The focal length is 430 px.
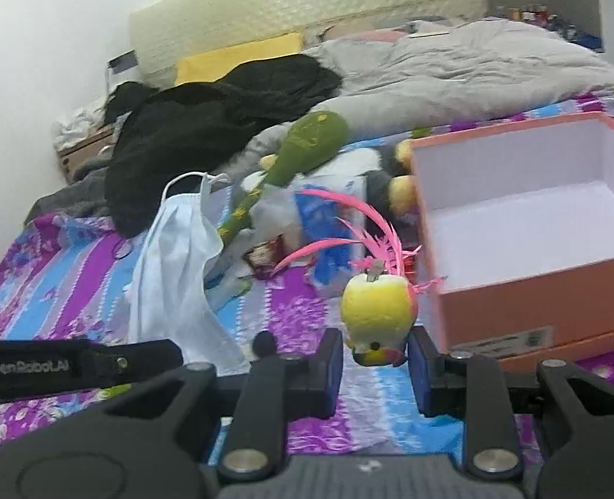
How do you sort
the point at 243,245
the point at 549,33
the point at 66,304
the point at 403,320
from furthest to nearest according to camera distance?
the point at 549,33 → the point at 66,304 → the point at 243,245 → the point at 403,320

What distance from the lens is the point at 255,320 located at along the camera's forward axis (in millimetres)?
541

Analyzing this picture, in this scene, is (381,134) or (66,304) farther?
(381,134)

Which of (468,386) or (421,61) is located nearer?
(468,386)

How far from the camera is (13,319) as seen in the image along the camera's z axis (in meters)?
0.713

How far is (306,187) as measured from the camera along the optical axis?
53.5cm

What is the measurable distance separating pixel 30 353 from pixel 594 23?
2275 mm

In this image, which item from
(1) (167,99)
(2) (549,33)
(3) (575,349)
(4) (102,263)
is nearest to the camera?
(3) (575,349)

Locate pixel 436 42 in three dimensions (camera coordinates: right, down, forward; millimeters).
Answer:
(394, -660, 1198)

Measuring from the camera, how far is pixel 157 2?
187.8 cm

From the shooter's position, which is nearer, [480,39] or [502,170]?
[502,170]

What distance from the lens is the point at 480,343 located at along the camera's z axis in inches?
13.09

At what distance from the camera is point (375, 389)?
1.293ft

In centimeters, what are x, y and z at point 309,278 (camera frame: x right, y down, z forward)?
(0.3, 3.7, 55.8)

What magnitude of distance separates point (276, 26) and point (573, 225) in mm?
1834

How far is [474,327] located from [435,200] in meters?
0.336

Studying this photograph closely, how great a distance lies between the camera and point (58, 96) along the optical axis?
1.834 m

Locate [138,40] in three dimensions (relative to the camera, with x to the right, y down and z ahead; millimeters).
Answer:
(-918, -1067, 1931)

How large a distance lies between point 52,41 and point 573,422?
245.2 cm

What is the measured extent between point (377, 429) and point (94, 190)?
1.019 metres

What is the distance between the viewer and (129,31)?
1934 mm

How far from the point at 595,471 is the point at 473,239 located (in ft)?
1.753

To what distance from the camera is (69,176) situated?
6.240 ft
